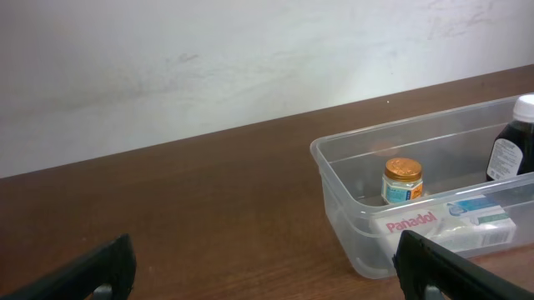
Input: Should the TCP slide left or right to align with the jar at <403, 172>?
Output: right
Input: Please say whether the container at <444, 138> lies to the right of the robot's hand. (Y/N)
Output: Y
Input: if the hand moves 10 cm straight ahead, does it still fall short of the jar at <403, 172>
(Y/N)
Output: Y
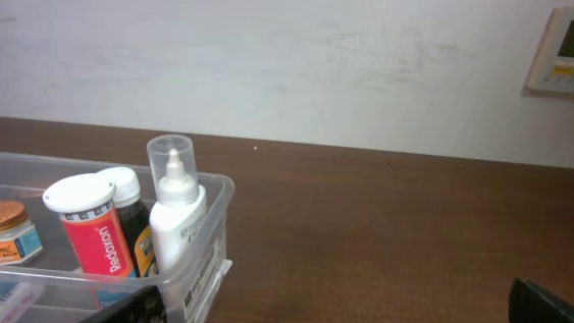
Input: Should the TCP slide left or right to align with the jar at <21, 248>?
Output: left
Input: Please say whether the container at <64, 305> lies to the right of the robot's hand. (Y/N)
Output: N
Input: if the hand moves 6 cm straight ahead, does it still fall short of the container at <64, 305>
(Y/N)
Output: Y
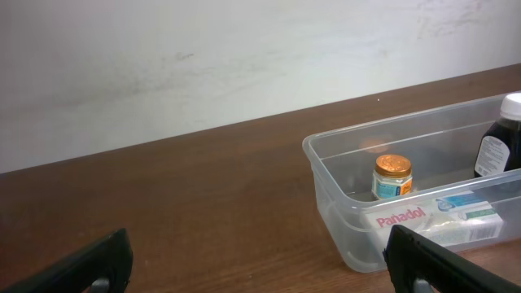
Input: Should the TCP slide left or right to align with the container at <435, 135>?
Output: right
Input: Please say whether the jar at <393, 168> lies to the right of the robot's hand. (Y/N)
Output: Y
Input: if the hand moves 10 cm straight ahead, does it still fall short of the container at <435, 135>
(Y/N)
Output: Y
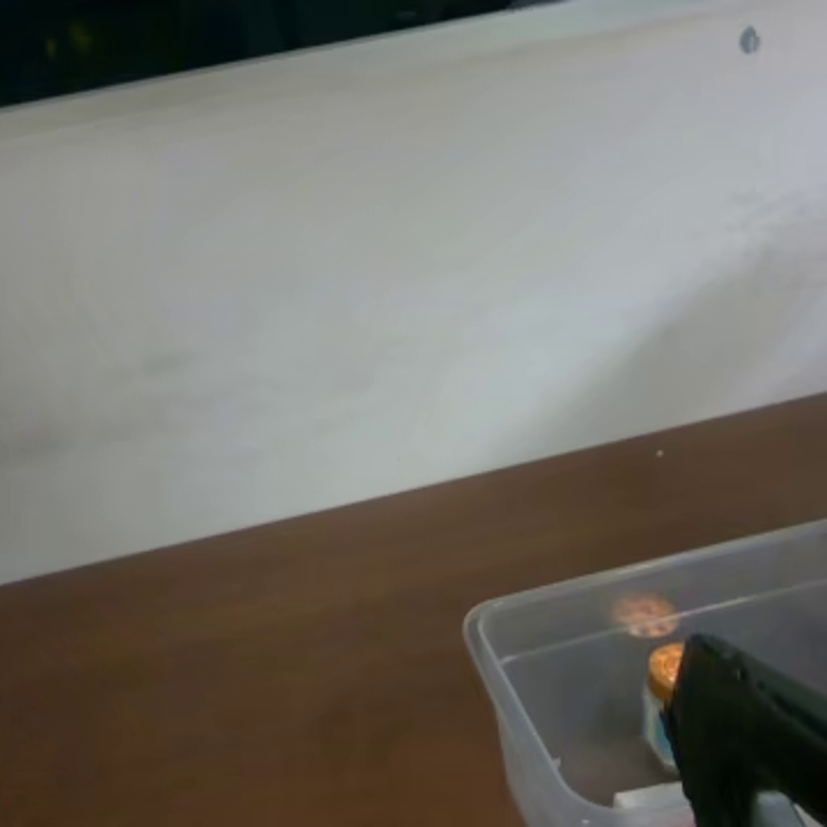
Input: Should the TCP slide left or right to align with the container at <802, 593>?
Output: right
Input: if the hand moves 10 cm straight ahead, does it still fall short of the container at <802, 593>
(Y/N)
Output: Y
